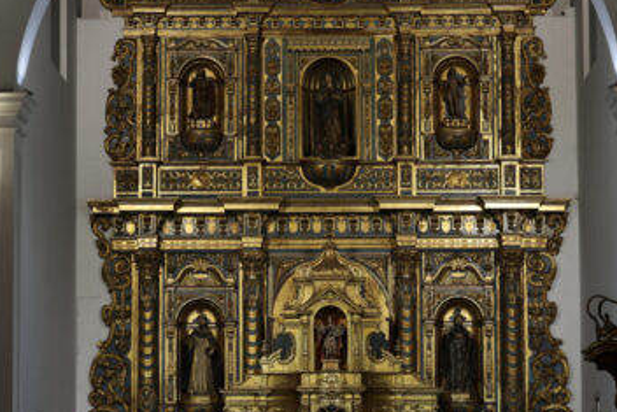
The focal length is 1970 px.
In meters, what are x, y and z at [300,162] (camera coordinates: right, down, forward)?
(-0.09, -0.51, 23.00)

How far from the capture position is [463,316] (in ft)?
75.0

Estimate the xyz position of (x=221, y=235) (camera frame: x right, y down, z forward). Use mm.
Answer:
(-1008, 346, 22889)

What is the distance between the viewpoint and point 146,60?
23207 millimetres

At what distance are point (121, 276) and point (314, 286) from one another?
89.4 inches

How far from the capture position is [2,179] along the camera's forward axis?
53.0 feet

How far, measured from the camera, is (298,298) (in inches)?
891

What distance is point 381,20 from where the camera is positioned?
23.2 metres

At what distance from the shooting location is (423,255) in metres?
22.8

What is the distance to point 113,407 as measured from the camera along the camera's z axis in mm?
22728

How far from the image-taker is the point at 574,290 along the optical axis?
2279 cm

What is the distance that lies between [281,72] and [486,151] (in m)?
2.58

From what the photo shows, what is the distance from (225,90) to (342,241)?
2268mm

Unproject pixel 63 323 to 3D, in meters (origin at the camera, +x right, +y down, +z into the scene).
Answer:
(-2.80, 1.35, 22.57)

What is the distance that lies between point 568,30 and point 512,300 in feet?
10.9

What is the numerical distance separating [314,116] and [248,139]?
0.84m

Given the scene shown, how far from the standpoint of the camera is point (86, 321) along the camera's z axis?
75.3ft

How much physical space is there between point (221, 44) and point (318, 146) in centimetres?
166
